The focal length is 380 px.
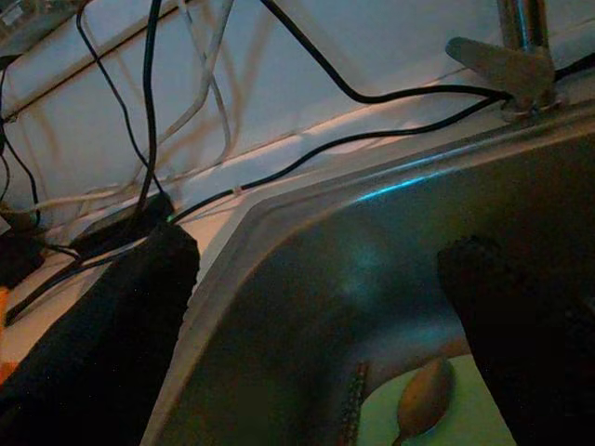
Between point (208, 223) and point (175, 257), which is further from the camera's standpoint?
point (208, 223)

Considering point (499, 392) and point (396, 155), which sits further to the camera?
point (396, 155)

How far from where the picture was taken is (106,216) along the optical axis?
518 mm

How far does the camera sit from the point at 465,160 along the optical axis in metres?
0.288

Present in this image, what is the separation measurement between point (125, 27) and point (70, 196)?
286 millimetres

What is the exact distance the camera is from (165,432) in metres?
0.194

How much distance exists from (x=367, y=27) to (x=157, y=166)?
29.9cm

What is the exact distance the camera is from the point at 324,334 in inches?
12.92

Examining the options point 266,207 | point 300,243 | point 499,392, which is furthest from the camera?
point 266,207

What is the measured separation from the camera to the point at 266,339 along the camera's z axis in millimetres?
281

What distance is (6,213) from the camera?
575 mm

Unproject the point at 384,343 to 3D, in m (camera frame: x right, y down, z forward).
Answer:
(0.085, 0.124, 0.348)

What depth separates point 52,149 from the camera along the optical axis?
50.4 cm

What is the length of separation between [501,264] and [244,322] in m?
0.219

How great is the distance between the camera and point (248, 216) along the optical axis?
1.230 ft

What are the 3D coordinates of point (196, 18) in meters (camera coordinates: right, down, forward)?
(-0.094, -0.187, 0.360)

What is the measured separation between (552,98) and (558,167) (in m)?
0.054

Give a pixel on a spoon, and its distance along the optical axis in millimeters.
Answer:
[418,400], 295 millimeters
